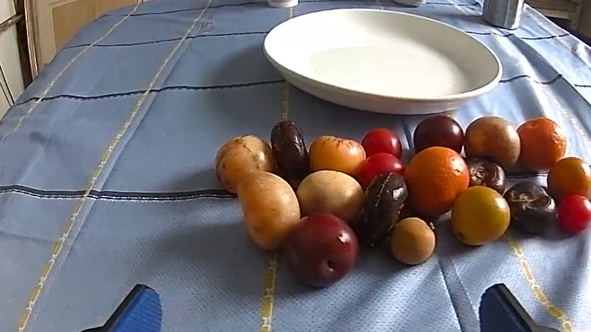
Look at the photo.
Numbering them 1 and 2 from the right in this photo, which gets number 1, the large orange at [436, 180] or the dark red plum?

the large orange

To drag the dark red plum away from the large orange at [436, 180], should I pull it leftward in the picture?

yes

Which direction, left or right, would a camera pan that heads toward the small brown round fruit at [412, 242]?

right

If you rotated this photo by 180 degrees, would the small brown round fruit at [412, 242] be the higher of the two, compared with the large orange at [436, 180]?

yes

